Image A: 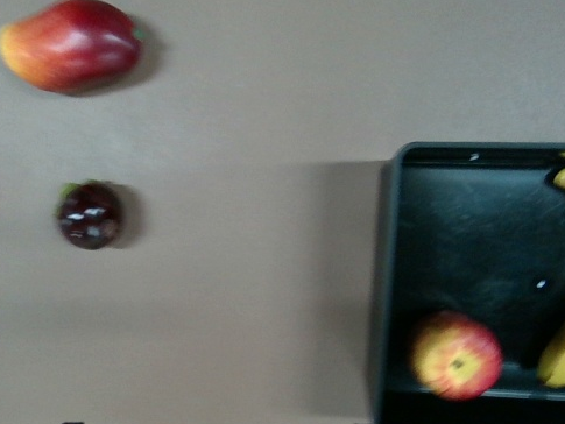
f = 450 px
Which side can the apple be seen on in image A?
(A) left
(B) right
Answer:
(B) right
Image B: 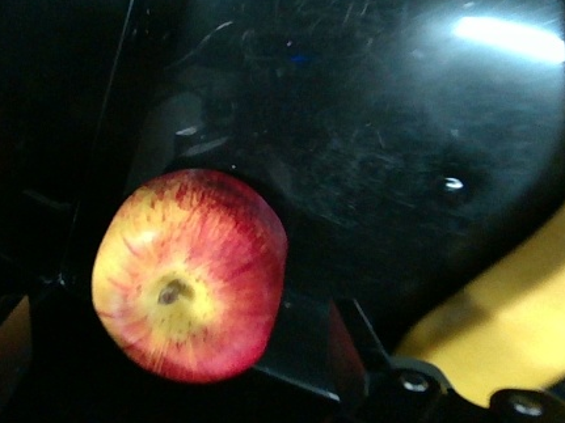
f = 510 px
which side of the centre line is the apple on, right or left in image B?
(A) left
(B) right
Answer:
(A) left
